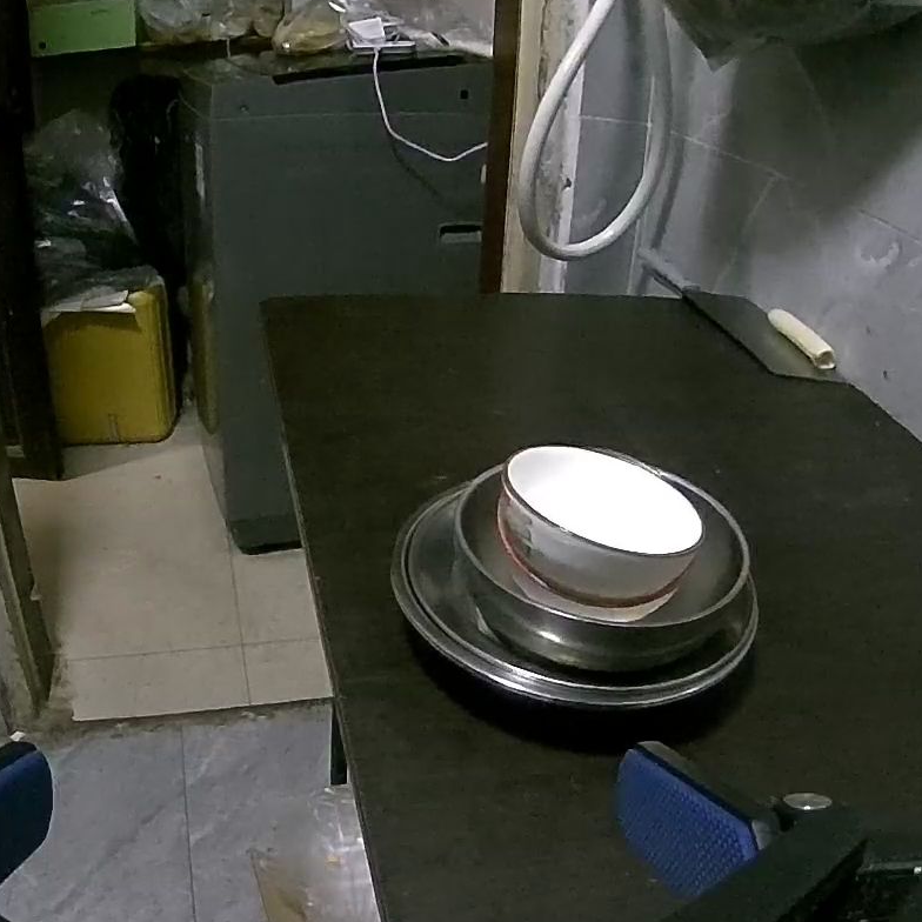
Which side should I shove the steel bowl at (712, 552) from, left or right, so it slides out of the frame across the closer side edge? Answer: left
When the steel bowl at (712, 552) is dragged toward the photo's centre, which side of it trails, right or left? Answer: right
